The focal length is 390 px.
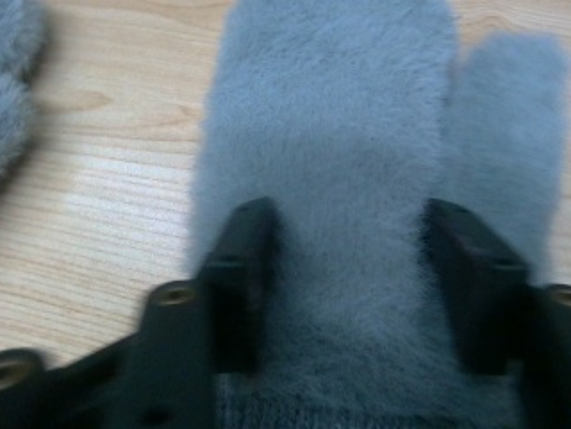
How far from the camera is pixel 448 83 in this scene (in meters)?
0.108

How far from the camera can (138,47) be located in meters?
0.164

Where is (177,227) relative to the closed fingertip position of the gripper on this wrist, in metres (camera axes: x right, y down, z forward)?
(-0.050, -0.004, 0.012)

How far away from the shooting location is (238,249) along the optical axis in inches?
2.98

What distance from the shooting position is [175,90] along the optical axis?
0.497ft

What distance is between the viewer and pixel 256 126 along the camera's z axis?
10.5 cm

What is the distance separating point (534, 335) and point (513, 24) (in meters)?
0.148

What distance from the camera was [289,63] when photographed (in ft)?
0.365

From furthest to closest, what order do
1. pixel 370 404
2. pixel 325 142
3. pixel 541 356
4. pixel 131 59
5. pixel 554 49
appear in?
1. pixel 131 59
2. pixel 554 49
3. pixel 325 142
4. pixel 370 404
5. pixel 541 356

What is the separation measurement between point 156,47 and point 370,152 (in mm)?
113

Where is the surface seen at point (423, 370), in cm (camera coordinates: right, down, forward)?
(2.9, 3.3, 8.0)

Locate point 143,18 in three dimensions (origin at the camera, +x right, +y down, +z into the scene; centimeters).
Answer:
(-6.2, -8.6, 17.3)

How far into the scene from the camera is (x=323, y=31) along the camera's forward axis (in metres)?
0.114

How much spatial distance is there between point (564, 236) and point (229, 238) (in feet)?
0.331

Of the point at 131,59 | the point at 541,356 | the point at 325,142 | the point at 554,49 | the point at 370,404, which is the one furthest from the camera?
the point at 131,59

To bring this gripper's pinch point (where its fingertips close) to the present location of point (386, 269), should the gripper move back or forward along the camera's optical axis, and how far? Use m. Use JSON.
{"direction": "back", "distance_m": 0.023}

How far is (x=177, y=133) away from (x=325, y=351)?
0.313ft

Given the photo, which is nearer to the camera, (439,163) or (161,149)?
(439,163)

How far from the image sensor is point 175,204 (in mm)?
128

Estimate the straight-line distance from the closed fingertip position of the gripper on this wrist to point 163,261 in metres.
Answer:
0.053

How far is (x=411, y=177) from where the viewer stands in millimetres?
96

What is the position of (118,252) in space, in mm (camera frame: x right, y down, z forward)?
(-51, 12, 121)

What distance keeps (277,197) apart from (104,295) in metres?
0.060

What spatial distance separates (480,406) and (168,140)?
0.122 m

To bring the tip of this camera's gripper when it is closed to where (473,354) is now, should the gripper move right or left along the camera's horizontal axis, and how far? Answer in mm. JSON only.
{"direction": "right", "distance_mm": 21}

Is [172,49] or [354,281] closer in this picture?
[354,281]
